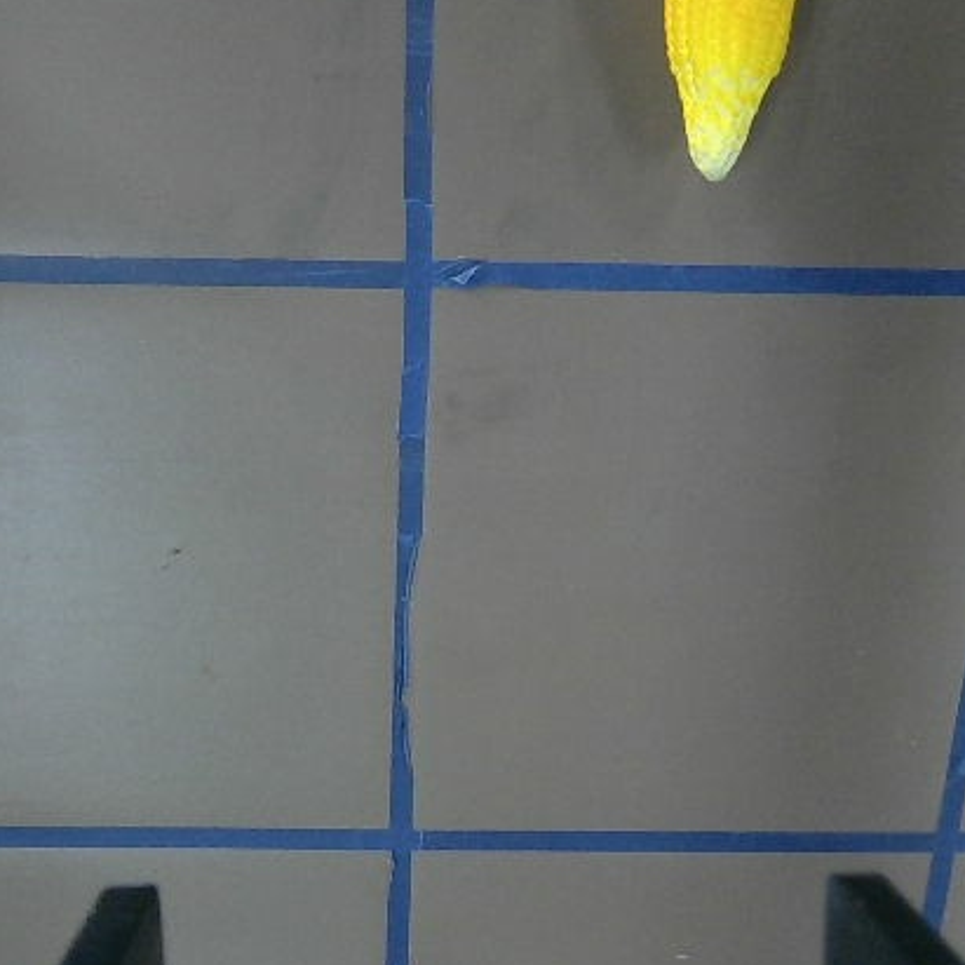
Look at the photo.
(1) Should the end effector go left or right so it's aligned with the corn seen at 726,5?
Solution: Looks like right.
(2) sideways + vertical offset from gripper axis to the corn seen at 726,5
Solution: It's 8.7 centimetres to the right and 19.7 centimetres up in the gripper's frame.
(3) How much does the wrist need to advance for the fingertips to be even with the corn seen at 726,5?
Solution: 20.3 centimetres from the fingertips.
